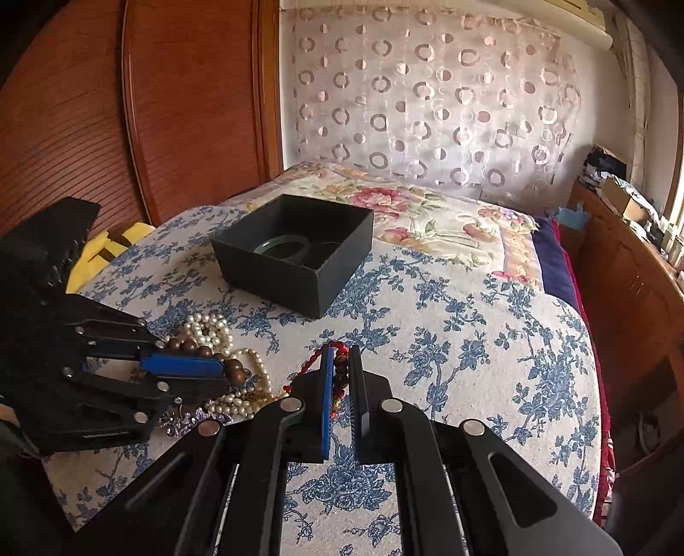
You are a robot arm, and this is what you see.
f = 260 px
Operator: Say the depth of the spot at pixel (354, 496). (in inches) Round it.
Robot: Approx. 5in.
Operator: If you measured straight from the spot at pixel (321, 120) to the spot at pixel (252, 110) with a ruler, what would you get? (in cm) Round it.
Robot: Approx. 100cm.
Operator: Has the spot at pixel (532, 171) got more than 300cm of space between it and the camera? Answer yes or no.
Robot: No.
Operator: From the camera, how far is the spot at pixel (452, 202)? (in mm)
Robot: Approx. 1122mm.
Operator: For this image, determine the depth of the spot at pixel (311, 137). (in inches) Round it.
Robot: Approx. 79in.
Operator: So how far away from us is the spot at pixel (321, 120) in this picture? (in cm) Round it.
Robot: Approx. 188cm.
